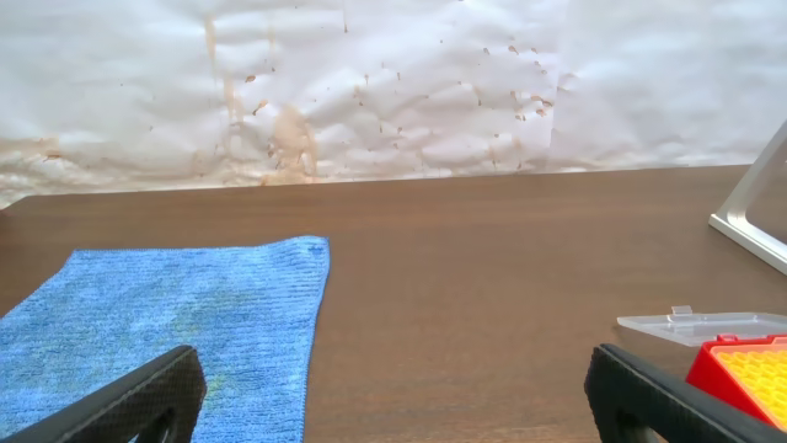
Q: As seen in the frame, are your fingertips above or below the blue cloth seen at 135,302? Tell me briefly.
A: In the frame, the fingertips are below the blue cloth seen at 135,302.
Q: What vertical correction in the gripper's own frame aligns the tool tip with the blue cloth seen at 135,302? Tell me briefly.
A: Move the gripper 0.171 m down.
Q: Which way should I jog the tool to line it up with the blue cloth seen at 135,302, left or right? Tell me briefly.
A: Easy: left.
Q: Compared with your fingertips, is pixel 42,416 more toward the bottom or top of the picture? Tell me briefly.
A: Pixel 42,416 is closer to the bottom edge than the fingertips.
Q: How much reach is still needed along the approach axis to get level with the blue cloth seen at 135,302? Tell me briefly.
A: 0.228 m along the approach axis.
